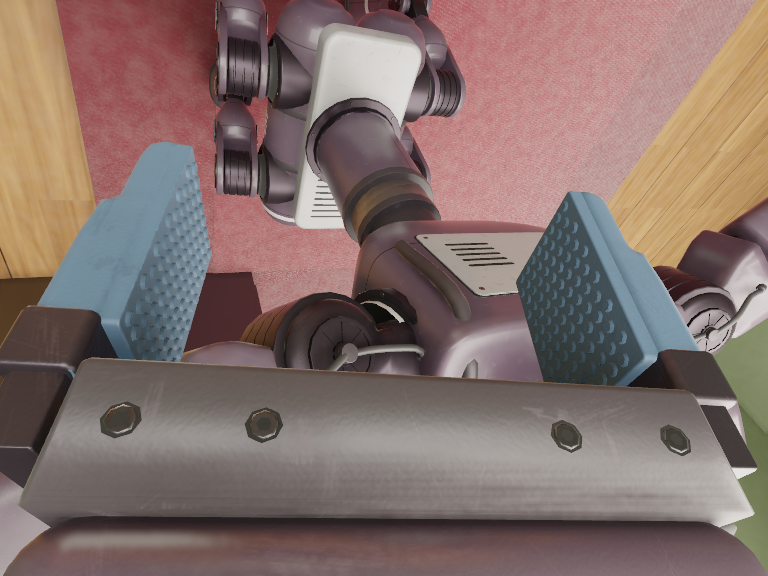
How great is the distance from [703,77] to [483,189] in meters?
1.039

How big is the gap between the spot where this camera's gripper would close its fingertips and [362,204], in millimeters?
623

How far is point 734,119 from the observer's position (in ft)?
7.327

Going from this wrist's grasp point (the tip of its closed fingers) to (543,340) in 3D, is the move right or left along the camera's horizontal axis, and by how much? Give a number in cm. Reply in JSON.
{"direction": "right", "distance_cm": 4.6}

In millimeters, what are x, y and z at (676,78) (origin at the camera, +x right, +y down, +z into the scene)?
(1191, -853, 1881)

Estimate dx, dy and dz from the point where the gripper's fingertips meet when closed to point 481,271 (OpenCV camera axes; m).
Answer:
(0.098, 0.002, 0.328)

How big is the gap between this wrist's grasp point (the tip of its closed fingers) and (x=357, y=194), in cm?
62.7

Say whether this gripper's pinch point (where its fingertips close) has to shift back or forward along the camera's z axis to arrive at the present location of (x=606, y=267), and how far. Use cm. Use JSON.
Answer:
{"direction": "back", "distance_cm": 2.6}

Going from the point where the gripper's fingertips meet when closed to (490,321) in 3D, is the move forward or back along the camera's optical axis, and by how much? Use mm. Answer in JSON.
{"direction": "forward", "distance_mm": 253}

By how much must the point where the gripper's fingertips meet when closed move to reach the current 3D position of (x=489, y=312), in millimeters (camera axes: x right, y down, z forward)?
(91, 39, 265)

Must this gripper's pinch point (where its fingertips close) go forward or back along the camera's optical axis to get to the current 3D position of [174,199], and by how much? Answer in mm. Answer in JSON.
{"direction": "back", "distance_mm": 31}

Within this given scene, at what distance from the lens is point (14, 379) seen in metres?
0.067

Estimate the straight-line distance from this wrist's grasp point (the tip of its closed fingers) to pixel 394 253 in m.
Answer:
0.356

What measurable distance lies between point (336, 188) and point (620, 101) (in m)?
1.598

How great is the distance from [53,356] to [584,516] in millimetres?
79

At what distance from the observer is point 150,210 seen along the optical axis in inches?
3.66

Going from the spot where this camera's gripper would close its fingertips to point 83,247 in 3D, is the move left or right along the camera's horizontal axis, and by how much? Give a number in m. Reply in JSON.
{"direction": "left", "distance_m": 0.053}

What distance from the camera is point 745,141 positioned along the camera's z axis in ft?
7.865

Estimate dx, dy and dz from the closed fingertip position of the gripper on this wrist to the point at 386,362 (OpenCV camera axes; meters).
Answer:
(0.003, 0.081, 0.259)

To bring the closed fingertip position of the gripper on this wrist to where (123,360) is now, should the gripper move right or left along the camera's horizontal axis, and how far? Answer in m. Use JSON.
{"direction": "left", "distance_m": 0.035}
